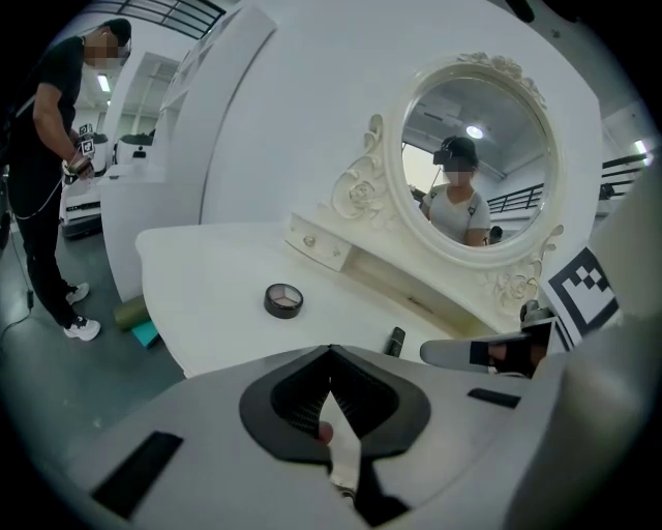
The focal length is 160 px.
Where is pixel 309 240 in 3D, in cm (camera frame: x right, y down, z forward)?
(-4.2, -5.8, 34.3)

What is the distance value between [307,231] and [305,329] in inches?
9.09

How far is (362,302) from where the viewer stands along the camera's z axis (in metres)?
0.282

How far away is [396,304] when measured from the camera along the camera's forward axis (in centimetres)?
33.2

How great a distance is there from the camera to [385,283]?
1.361 ft

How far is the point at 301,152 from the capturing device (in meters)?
0.459

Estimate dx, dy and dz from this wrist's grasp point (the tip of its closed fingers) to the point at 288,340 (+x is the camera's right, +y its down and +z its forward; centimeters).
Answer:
(-5.2, 2.5, 4.7)

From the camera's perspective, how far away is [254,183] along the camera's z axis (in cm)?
57.5

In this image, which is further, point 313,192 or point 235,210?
point 235,210

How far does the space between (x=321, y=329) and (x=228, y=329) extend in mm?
107

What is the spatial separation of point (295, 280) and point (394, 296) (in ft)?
0.810

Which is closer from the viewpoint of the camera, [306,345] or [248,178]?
[306,345]

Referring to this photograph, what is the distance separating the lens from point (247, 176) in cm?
58.5

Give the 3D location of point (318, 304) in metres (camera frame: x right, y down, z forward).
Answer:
(-0.016, 0.056, 0.228)

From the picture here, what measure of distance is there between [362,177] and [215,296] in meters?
0.415

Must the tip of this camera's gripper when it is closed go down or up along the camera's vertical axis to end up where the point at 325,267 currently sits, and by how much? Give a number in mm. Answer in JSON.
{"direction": "up", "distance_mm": 52}

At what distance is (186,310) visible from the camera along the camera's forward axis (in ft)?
0.423

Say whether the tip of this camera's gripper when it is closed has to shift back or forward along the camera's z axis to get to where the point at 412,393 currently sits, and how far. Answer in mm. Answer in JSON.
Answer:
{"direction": "back", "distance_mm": 63}

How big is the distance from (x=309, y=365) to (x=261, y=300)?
135mm

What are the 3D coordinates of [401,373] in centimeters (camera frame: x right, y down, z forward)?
(3.6, 5.2, 6.4)

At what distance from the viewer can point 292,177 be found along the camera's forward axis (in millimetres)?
492

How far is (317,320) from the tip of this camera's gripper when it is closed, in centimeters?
9.4

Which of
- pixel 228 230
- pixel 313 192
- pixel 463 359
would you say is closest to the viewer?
pixel 463 359

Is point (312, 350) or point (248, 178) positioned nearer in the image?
point (312, 350)

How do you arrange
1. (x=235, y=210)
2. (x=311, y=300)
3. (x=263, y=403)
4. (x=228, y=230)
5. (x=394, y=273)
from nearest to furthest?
1. (x=263, y=403)
2. (x=311, y=300)
3. (x=228, y=230)
4. (x=394, y=273)
5. (x=235, y=210)

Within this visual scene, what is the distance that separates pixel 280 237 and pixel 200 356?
344 millimetres

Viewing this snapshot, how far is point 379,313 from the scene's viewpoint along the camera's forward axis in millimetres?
274
